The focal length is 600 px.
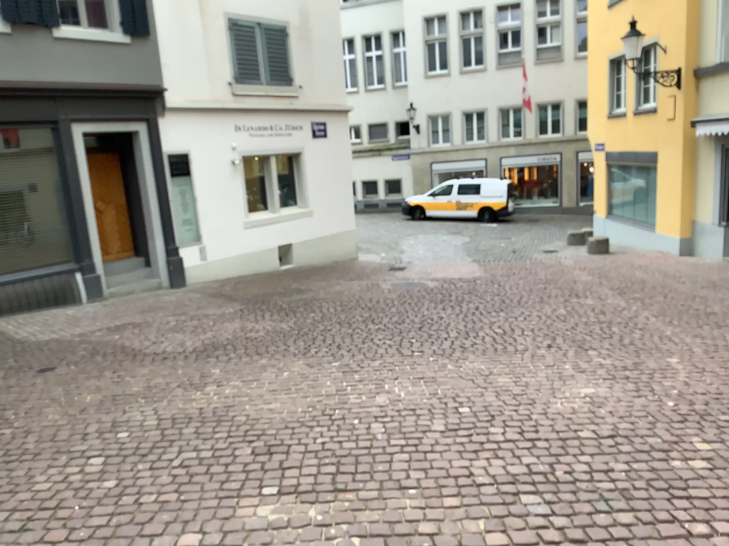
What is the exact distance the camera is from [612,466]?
3275 mm

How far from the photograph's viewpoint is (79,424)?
14.1 ft

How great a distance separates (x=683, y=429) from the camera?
3.76 meters

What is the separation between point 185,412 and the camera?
14.5ft

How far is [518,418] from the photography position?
404 centimetres

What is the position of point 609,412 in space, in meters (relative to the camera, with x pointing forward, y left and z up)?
(4.09, -1.71, -0.95)

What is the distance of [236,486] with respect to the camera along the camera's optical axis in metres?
3.18

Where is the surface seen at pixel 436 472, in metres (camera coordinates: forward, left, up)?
(3.27, -0.42, -1.08)

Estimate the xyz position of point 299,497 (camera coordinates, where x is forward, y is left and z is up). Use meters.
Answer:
(3.03, 0.30, -1.13)

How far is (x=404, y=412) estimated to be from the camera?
166 inches

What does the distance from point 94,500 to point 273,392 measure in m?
1.92

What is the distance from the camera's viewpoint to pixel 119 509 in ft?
9.78

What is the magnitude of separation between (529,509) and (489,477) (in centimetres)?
35

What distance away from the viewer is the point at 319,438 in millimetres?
3805
